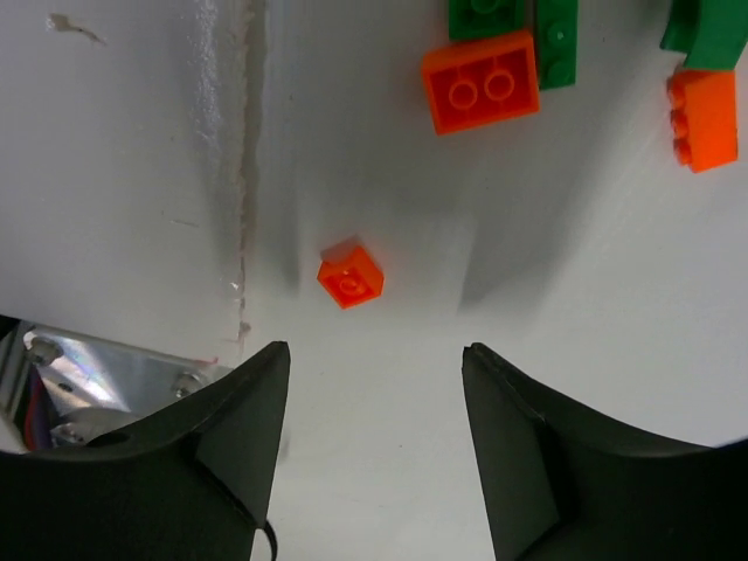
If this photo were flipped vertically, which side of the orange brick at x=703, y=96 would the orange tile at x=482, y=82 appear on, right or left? Left
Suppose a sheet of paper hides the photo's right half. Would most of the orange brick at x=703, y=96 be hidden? Yes
